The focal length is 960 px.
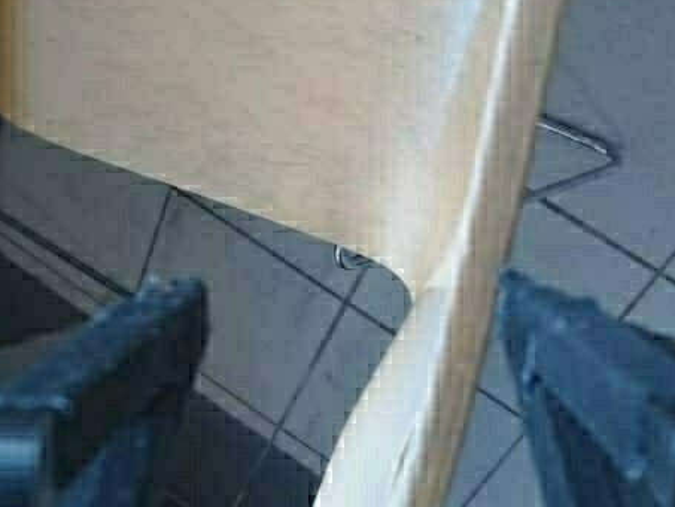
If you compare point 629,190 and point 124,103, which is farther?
point 629,190

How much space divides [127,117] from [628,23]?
1.692 feet

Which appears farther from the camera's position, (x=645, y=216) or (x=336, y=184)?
(x=645, y=216)

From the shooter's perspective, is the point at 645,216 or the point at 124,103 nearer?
the point at 124,103

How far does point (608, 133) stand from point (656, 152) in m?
0.053

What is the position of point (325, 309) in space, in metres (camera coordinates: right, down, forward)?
(-0.015, 0.073, 1.271)

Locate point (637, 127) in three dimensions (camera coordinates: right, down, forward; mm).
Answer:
(308, -130, 984)

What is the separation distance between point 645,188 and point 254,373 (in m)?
0.624

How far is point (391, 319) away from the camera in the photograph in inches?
48.79

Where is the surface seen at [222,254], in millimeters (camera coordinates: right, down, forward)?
(-151, 1, 1293)

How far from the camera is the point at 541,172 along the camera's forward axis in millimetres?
1059

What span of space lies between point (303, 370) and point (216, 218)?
0.803 feet

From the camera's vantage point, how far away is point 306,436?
1.402m

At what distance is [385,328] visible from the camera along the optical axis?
125.2 cm

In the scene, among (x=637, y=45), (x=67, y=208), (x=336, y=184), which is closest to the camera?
(x=336, y=184)

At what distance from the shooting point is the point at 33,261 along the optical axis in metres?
1.414

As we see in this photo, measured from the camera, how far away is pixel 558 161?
1.040m

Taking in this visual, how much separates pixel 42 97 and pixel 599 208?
0.608 metres

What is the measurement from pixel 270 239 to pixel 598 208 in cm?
42.3

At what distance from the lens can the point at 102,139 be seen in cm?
70.0

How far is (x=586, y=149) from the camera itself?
1.021m

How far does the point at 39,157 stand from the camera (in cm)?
131.5

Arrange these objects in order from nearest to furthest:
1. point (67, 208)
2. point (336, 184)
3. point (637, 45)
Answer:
point (336, 184) → point (637, 45) → point (67, 208)
